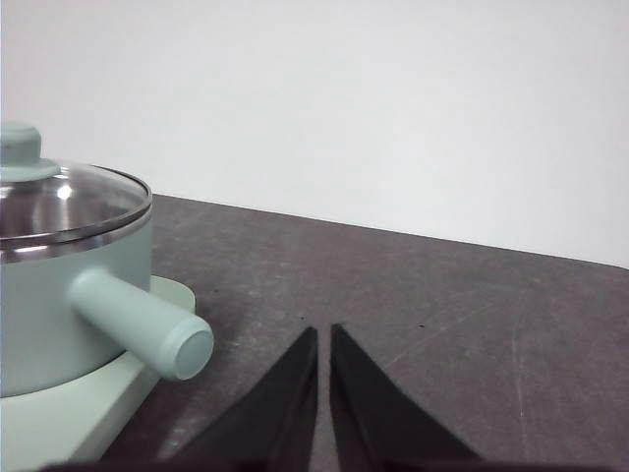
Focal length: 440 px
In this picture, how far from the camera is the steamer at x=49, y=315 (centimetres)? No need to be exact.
The range from the camera to the steamer at x=49, y=315 is 24 cm.
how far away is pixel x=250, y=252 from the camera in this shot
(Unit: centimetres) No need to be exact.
The depth of pixel x=250, y=252 is 60 cm.
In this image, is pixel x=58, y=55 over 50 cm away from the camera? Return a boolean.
true
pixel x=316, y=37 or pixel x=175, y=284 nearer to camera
Between pixel x=316, y=37 and pixel x=175, y=284, the one closer to the camera is pixel x=175, y=284.
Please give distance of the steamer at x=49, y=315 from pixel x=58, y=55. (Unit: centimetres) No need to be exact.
As the crow flies, the steamer at x=49, y=315 to pixel x=58, y=55 is 65 cm.
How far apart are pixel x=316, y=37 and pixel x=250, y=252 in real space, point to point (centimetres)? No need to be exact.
The vector from pixel x=316, y=37 to pixel x=250, y=252 has a length of 33 cm.
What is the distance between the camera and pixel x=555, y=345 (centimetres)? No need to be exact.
In camera coordinates, pixel x=555, y=345 has a depth of 47 cm.
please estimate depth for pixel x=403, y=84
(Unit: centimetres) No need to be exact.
The photo places pixel x=403, y=84 at a depth of 67 cm.
